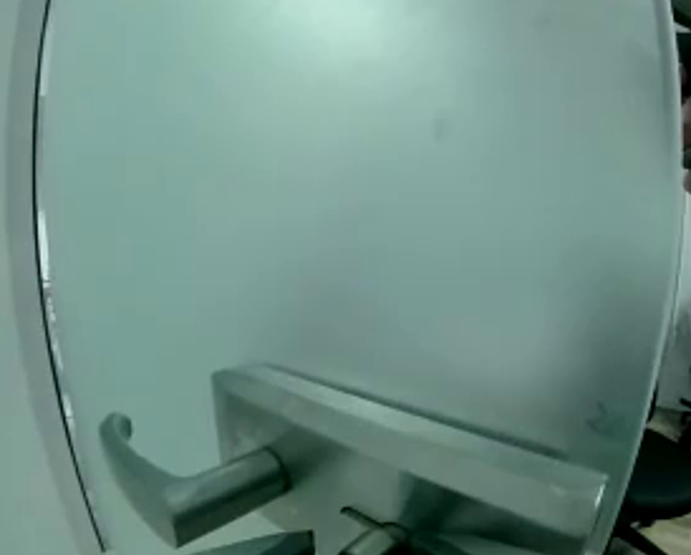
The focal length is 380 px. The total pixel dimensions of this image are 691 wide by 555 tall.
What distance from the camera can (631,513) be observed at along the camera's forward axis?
80.1 cm

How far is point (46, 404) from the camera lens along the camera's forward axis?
0.600 metres

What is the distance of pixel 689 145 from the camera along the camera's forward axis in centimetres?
18.5

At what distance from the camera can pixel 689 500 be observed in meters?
0.766

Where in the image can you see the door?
(359, 89)
